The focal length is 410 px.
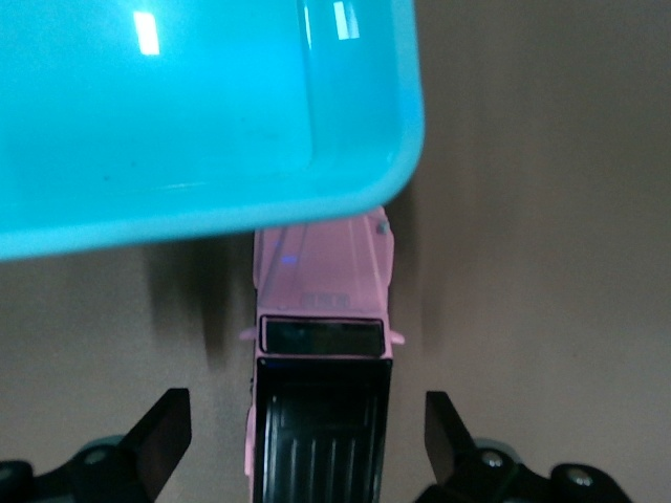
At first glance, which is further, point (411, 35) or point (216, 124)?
point (216, 124)

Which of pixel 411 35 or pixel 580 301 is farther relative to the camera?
pixel 580 301

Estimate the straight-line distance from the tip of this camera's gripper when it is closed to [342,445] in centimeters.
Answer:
3.7

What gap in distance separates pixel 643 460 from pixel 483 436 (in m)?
0.09

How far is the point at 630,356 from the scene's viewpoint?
18.8 centimetres

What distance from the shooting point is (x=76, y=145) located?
5.88 inches

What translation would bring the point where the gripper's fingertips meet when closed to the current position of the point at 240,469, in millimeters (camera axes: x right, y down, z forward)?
(-32, 35, 12)

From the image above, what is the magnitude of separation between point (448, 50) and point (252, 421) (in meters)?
0.15

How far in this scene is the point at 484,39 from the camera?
0.513 ft

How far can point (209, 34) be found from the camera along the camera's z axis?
149mm

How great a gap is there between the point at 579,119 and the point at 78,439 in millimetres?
245

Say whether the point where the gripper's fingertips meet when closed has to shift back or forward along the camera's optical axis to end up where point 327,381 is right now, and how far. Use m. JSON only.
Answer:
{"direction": "back", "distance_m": 0.037}

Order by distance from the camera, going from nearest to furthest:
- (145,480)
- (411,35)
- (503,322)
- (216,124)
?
(411,35) < (145,480) < (216,124) < (503,322)

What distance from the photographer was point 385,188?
78mm

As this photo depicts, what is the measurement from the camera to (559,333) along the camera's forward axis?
7.15 inches

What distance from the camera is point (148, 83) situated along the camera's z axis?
14.9cm

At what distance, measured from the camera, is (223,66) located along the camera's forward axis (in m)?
0.15

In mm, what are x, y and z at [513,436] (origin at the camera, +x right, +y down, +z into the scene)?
(82, 86, 188)

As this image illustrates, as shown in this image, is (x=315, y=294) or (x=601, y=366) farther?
(x=601, y=366)

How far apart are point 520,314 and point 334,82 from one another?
0.12 m

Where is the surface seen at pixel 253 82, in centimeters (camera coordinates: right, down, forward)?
(-3.2, -6.5, 15.3)

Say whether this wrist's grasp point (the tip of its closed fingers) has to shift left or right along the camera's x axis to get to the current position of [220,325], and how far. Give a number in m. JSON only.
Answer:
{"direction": "left", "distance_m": 0.037}

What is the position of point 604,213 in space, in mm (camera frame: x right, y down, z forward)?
(115, -17, 174)

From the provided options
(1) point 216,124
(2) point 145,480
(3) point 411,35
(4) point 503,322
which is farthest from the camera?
(4) point 503,322

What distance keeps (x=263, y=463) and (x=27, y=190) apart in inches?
5.15

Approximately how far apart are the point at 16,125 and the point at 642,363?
281 mm

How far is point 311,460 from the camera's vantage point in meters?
0.13
